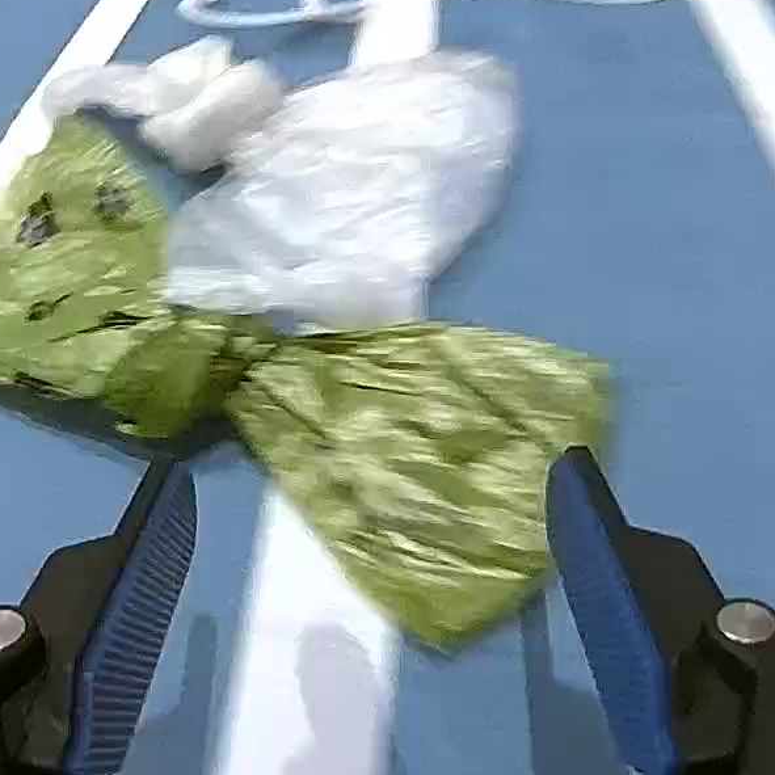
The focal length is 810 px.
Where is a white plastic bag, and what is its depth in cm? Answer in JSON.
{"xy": [359, 192], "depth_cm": 20.7}
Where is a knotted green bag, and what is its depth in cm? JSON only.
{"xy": [411, 441], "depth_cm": 15.8}
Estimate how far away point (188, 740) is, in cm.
12.6
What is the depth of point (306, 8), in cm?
31.4
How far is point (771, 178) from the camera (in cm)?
21.2
